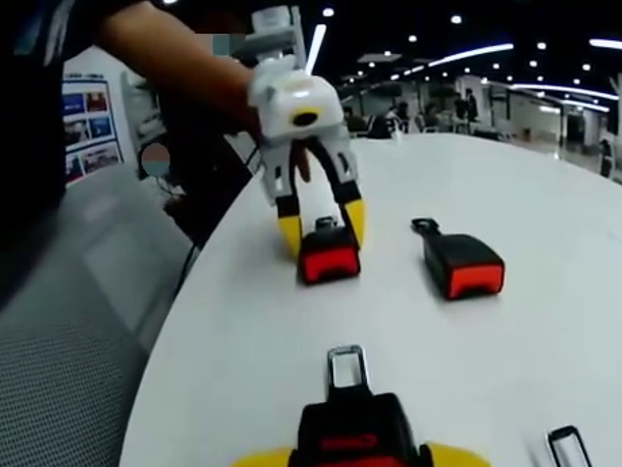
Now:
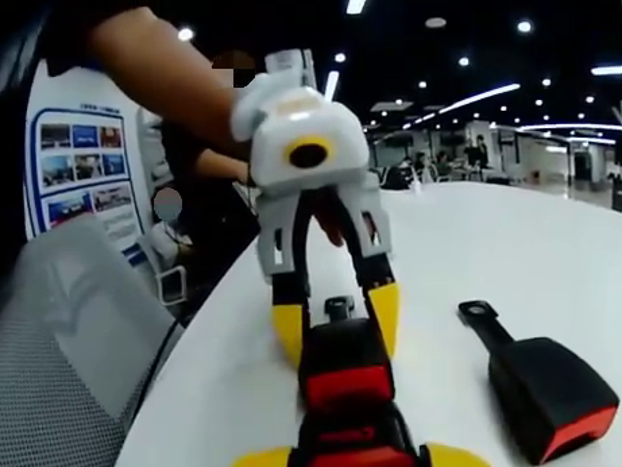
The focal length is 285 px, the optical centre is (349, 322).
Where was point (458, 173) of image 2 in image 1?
[445, 125]
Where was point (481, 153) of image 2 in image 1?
[469, 106]
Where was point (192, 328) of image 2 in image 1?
[206, 250]
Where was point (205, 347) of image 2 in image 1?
[222, 258]
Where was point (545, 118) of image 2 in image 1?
[539, 78]
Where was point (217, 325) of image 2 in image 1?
[229, 244]
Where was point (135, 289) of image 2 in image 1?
[158, 219]
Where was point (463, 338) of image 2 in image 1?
[412, 240]
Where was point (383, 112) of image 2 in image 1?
[371, 63]
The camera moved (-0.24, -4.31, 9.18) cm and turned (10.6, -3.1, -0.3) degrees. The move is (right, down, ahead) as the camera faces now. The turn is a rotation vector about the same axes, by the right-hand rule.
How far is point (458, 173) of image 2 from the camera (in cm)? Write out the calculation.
In image 1: (445, 125)
Lens distortion: too large to triangulate
Depth by eye ≈ 478.3 cm
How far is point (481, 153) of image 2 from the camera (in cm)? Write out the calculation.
In image 1: (469, 106)
Lens distortion: too large to triangulate
Depth by eye ≈ 443.2 cm
